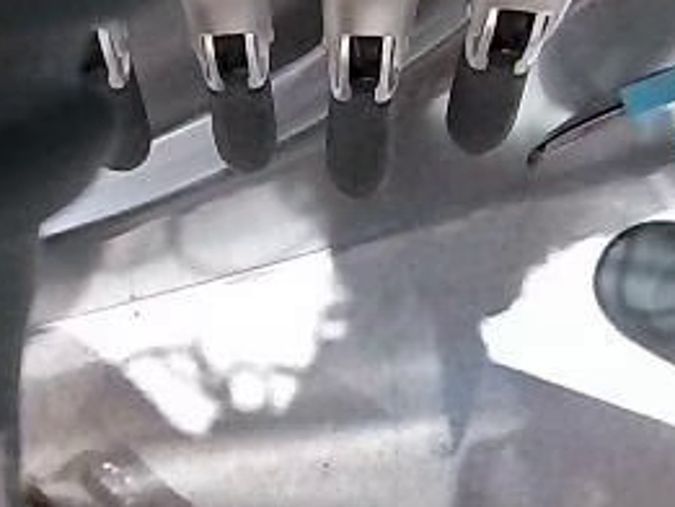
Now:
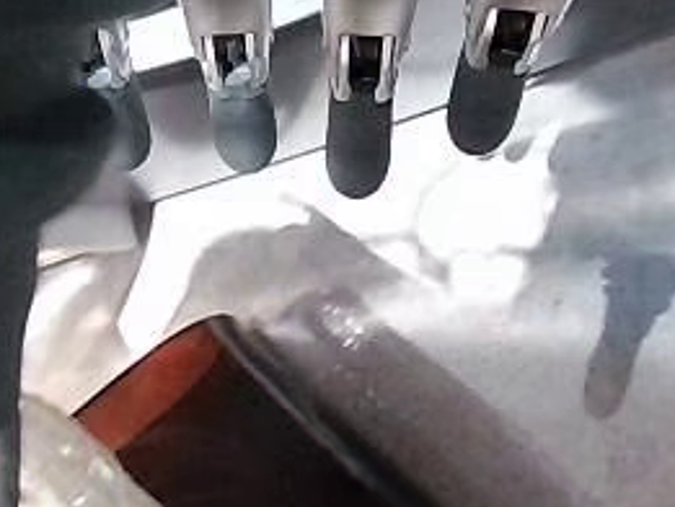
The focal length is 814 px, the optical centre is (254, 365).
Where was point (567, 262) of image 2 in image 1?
[332, 428]
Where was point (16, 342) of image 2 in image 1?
on the gripper
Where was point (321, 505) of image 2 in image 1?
out of view
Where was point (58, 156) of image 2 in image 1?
on the gripper
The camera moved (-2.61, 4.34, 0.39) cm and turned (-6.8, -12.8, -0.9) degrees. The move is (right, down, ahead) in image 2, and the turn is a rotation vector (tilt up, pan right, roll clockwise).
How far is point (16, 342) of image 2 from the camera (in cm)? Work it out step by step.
Match in image 1: it moves with the camera, so can't triangulate
Estimated depth ~ 6.7 cm
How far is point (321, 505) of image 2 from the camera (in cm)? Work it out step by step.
Match in image 1: out of view, so can't triangulate
Estimated depth ~ 51.6 cm
